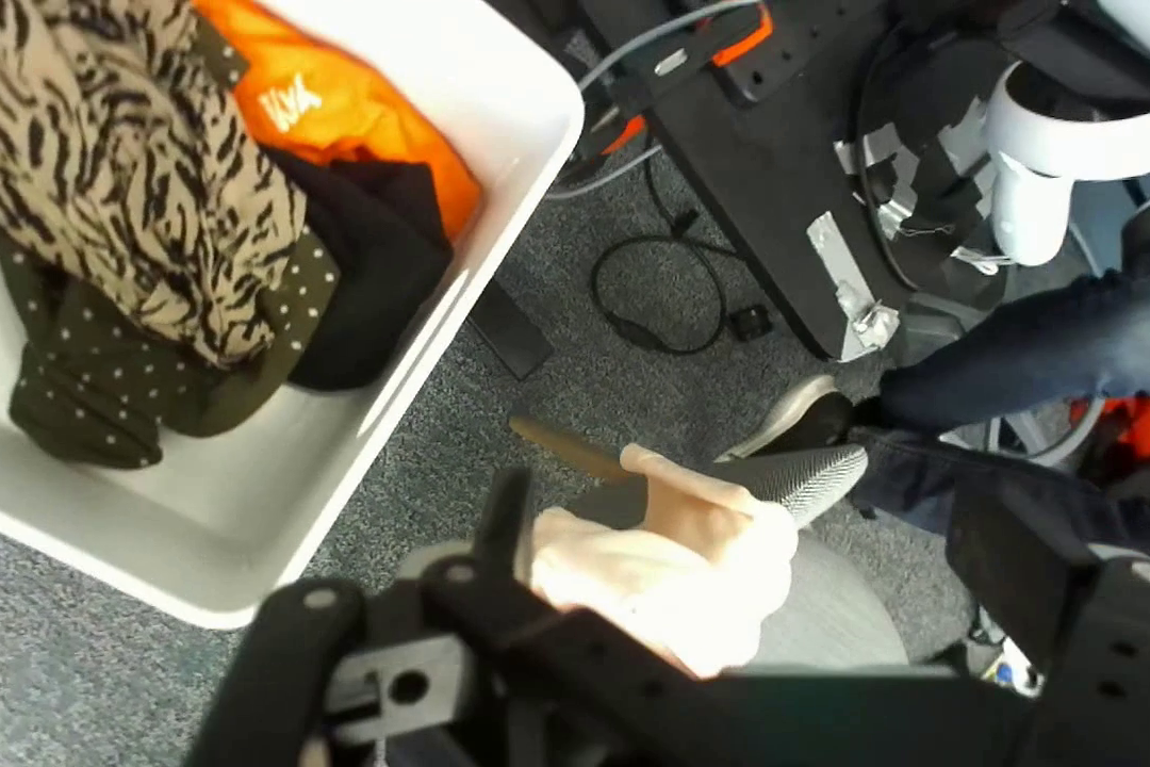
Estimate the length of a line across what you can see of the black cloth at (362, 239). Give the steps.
Physical size: about 12.2 cm
Edge pixels: (354, 163), (377, 377)
Apparent size = sqrt((377 - 354)^2 + (377 - 163)^2) = 215 px
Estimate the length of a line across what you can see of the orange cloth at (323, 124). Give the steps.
Physical size: about 6.4 cm
Edge pixels: (304, 159), (359, 61)
Apparent size = sqrt((359 - 304)^2 + (159 - 61)^2) = 112 px
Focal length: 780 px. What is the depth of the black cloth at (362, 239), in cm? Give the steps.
Depth = focal length * physical size / apparent size = 780 * 12.2 / 215 = 44.3 cm
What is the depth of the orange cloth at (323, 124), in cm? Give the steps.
Depth = focal length * physical size / apparent size = 780 * 6.4 / 112 = 44.6 cm
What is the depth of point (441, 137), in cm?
47.7
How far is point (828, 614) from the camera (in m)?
0.844
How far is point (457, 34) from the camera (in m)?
0.382
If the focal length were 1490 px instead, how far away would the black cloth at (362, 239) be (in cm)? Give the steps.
Depth = focal length * physical size / apparent size = 1490 * 12.2 / 215 = 84.5 cm
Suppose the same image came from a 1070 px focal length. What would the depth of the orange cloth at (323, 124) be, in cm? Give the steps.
Depth = focal length * physical size / apparent size = 1070 * 6.4 / 112 = 61.1 cm
